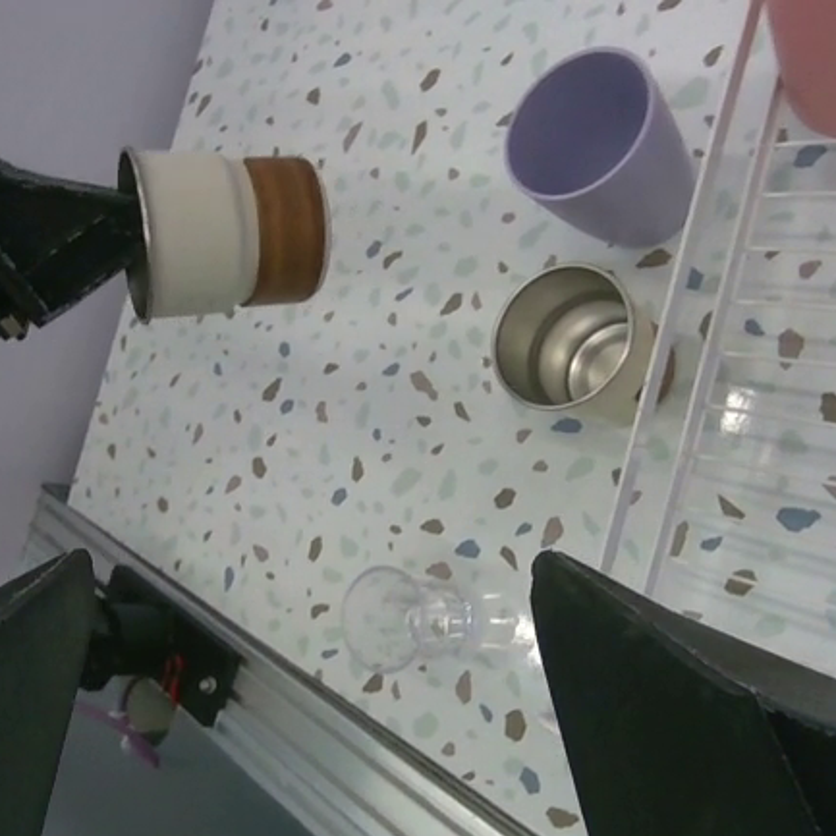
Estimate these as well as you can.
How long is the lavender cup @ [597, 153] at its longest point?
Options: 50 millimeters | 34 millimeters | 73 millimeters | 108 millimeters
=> 108 millimeters
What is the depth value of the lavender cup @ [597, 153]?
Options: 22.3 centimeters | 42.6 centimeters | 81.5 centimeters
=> 42.6 centimeters
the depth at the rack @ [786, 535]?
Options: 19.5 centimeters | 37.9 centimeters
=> 37.9 centimeters
